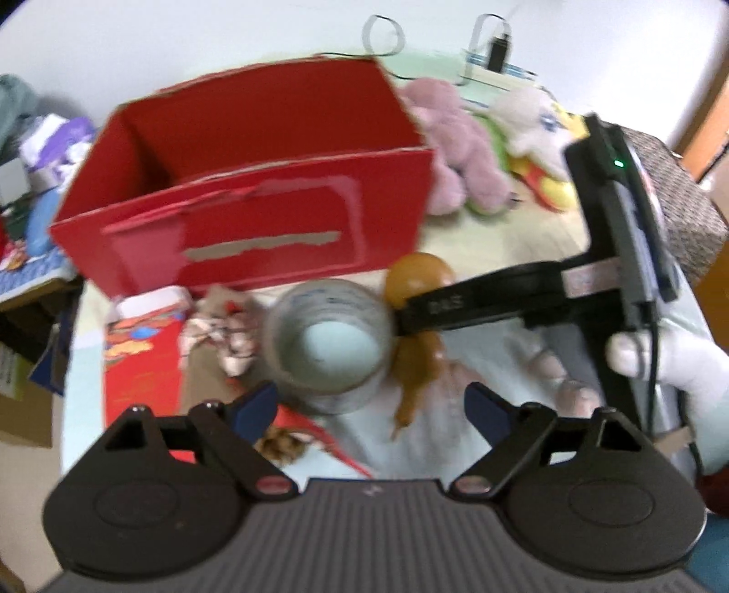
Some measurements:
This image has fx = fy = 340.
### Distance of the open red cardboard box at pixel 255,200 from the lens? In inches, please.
7.8

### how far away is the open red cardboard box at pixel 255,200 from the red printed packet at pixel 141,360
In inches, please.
5.7

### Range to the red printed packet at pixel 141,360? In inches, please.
8.0

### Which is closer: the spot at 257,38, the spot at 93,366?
spot at 93,366

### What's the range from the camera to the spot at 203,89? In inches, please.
10.5

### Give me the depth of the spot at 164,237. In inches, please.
8.0

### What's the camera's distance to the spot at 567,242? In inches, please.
13.3

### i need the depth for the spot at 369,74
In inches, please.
11.6

